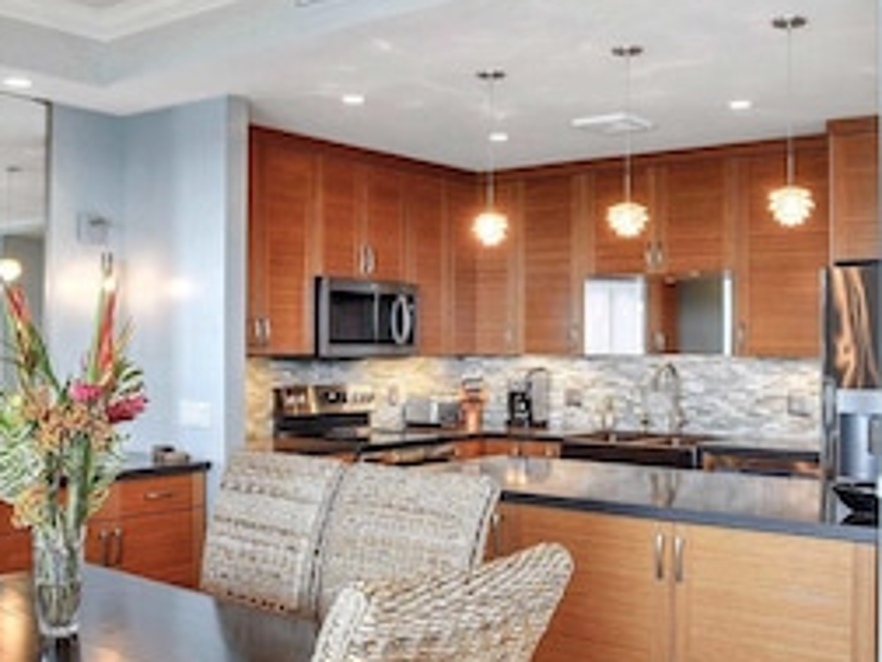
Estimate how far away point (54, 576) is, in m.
2.29
